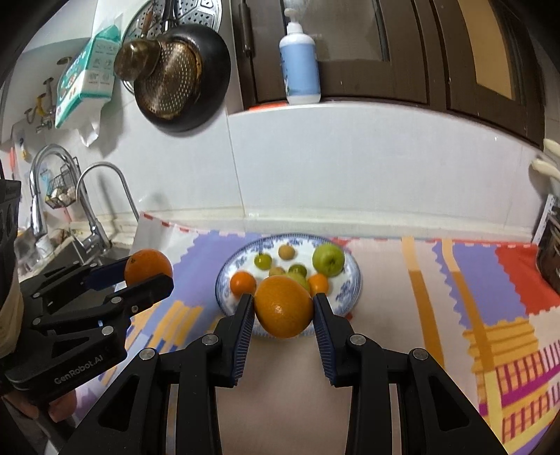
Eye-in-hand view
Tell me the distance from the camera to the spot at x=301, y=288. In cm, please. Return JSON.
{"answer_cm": 11.6}
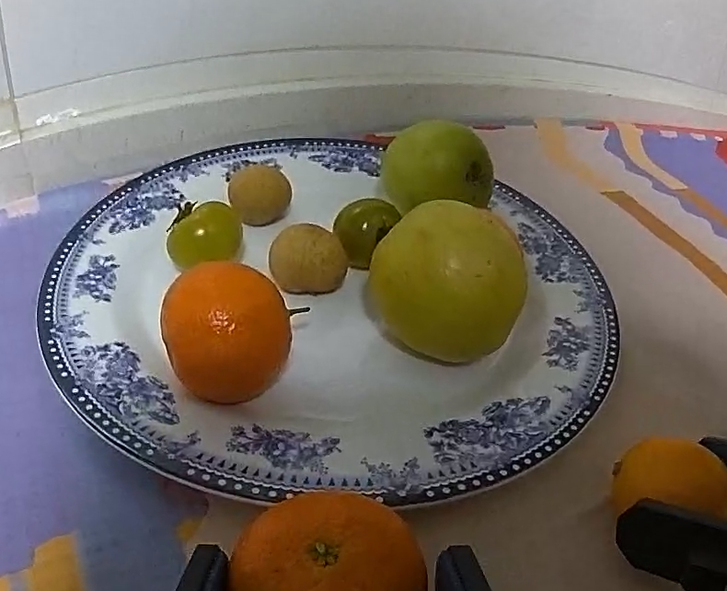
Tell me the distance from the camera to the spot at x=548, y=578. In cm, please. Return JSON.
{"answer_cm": 12.8}
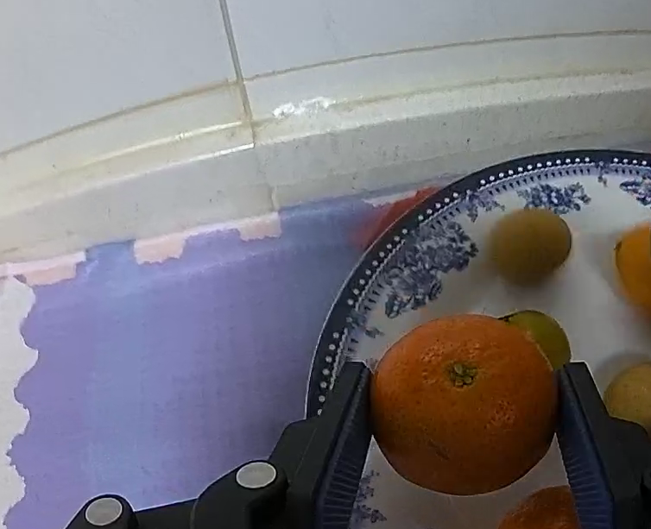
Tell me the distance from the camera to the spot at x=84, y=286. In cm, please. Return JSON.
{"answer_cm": 20.7}
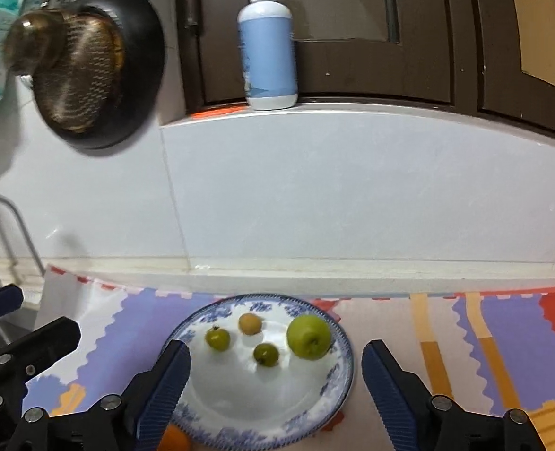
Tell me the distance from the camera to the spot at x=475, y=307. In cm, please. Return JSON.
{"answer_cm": 32.6}
